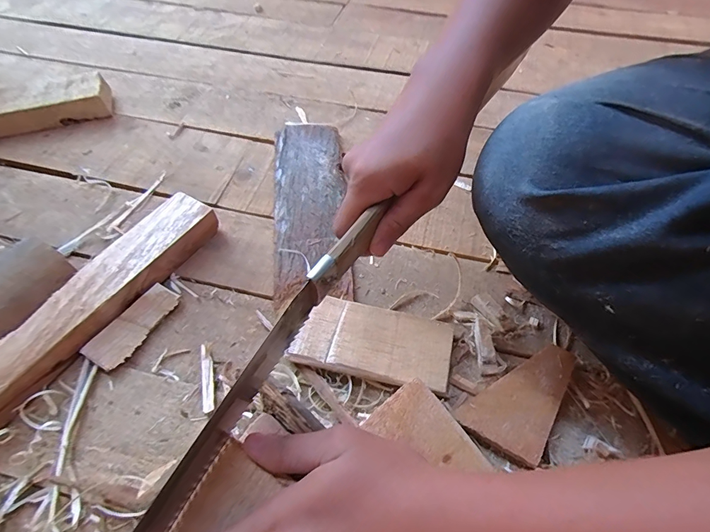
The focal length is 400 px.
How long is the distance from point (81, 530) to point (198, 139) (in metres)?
0.40

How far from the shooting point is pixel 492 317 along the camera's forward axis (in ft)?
1.12

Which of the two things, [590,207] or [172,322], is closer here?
[590,207]

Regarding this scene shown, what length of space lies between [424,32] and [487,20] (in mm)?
415

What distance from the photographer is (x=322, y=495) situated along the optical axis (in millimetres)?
183

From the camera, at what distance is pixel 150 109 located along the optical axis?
1.815ft

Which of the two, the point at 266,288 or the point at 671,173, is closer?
the point at 671,173

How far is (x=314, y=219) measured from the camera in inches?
16.10

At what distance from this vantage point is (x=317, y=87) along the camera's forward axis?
0.56 metres

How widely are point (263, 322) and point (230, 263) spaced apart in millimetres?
77

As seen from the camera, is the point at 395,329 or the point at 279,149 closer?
the point at 395,329

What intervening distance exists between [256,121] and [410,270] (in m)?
0.29

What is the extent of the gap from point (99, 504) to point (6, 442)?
0.304ft

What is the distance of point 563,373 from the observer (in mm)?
299

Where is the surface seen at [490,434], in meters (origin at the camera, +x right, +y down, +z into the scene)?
(0.099, 0.122, 0.281)

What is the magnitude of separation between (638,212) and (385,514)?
197 mm

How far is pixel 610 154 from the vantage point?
0.20m

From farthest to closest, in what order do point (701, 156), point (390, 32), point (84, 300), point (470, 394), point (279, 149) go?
point (390, 32), point (279, 149), point (84, 300), point (470, 394), point (701, 156)

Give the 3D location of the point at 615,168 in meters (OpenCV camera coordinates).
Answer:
(0.142, -0.053, 0.204)

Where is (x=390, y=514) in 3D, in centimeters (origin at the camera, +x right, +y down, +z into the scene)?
(1.6, 10.6, 17.0)

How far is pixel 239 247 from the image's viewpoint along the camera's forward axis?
414 millimetres

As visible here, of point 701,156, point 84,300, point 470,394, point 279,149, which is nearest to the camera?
point 701,156

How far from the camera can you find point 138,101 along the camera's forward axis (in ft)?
1.85
